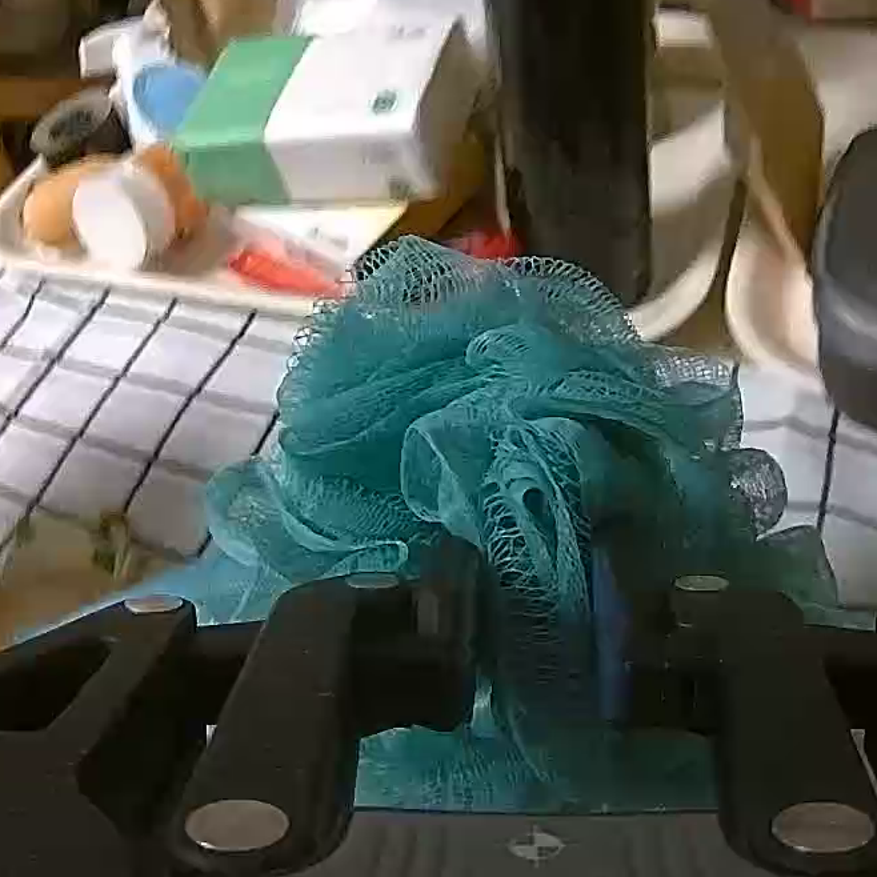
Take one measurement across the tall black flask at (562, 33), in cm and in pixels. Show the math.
Real span ≈ 6.0 cm
Edges: (493, 38), (647, 27)
Span in pixels = √((647 − 493)² + (38 − 27)²) = 154 px
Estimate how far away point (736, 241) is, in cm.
48.9
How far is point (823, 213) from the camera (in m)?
0.398
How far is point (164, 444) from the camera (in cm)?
43.0
